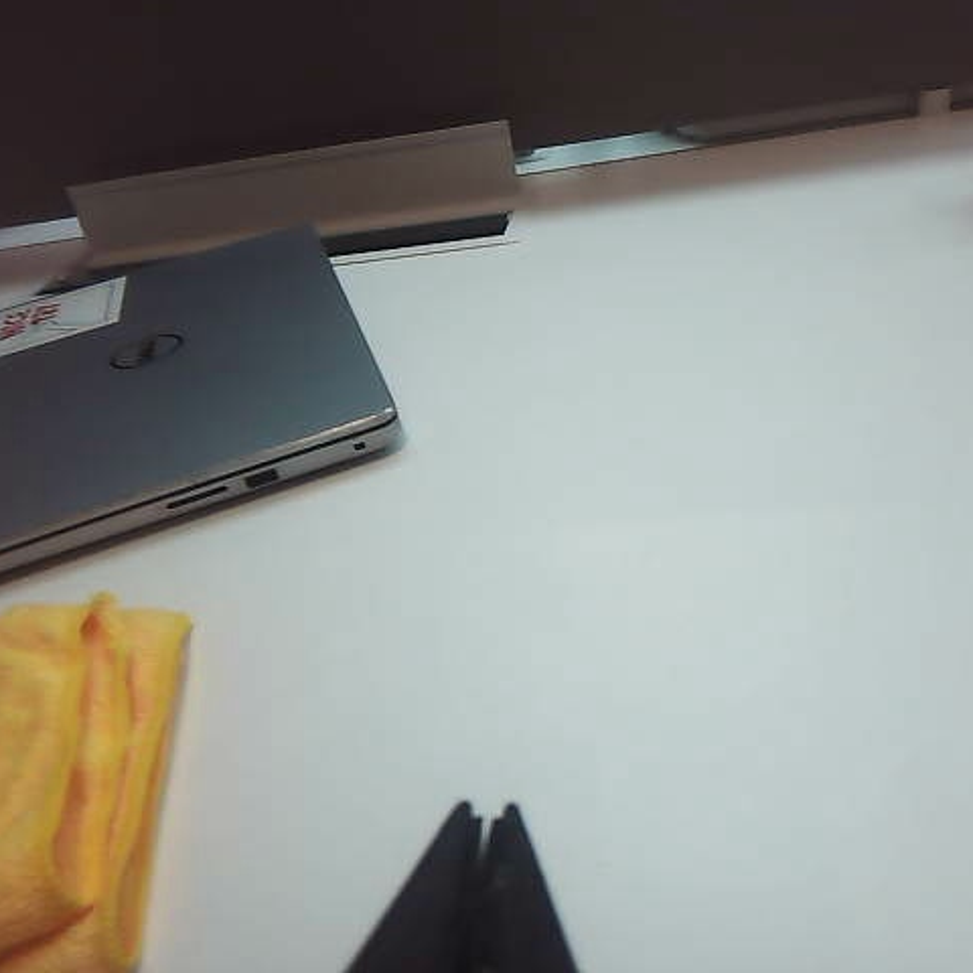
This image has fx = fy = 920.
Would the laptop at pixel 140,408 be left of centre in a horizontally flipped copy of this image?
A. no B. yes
A
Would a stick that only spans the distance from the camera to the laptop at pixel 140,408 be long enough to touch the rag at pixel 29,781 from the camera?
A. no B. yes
B
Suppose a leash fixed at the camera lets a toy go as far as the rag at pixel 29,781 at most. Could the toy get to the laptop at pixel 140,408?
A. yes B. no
B
